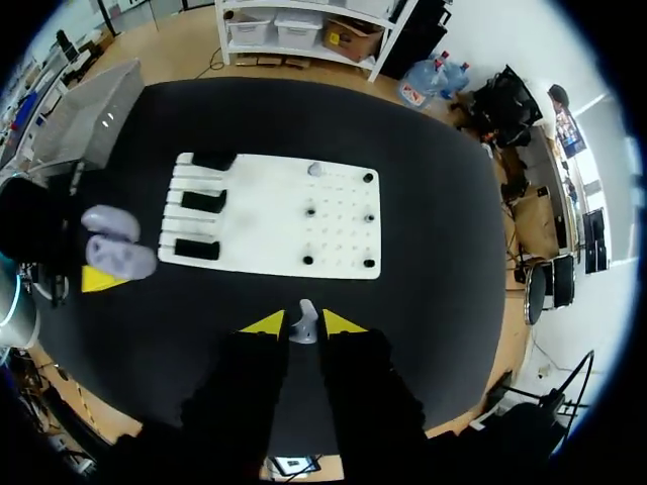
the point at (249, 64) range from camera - 114 cm
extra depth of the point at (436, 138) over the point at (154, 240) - 11 cm
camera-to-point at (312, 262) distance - 25 cm
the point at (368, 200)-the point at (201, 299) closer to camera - the point at (201, 299)
